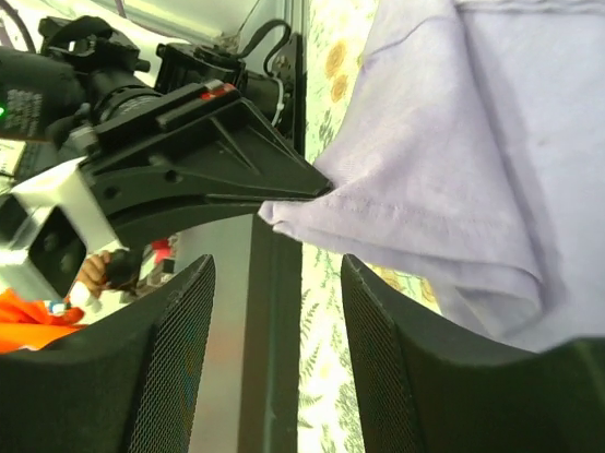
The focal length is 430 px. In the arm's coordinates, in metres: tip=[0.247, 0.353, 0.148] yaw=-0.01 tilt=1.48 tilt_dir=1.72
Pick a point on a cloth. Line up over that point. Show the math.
Cloth: pixel (475, 163)
Spot straight below the gripper: (517, 312)
Gap right in the image ≈ 0.017 m, after correcting for the viewing angle (in raw pixels, the point is left of the landing spot)
Gap up in the image ≈ 0.066 m
Image right, in the arm's axes = (cos(yaw), sin(yaw)) = (cos(-0.01), sin(-0.01)) = (1.000, -0.010)
Image up, in the arm's axes = (-sin(yaw), cos(yaw)) = (0.010, 1.000)
Move = gap right × image right + gap up × image up = 0.017 × (1.000, -0.010) + 0.066 × (0.010, 1.000) = (0.018, 0.066) m
New position = tip + move = (0.247, 0.353) + (0.018, 0.066) = (0.265, 0.419) m
Distance to move = √(0.018² + 0.066²) = 0.068 m
Lined up to begin with (within 0.02 m)? 0.068 ≥ 0.02, so no
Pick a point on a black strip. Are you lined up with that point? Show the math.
Black strip: pixel (267, 441)
Spot straight below the gripper: (517, 312)
Gap right in the image ≈ -0.276 m
Gap up in the image ≈ -0.050 m
Image right, in the arm's axes = (cos(yaw), sin(yaw)) = (cos(-0.01), sin(-0.01)) = (1.000, -0.010)
Image up, in the arm's axes = (-sin(yaw), cos(yaw)) = (0.010, 1.000)
Move = gap right × image right + gap up × image up = -0.276 × (1.000, -0.010) + (-0.050) × (0.010, 1.000) = (-0.277, -0.047) m
New position = tip + move = (0.247, 0.353) + (-0.277, -0.047) = (-0.030, 0.306) m
Distance to move = √((-0.277)² + (-0.047)²) = 0.281 m
Lined up (within 0.02 m)? 0.281 ≥ 0.02, so no
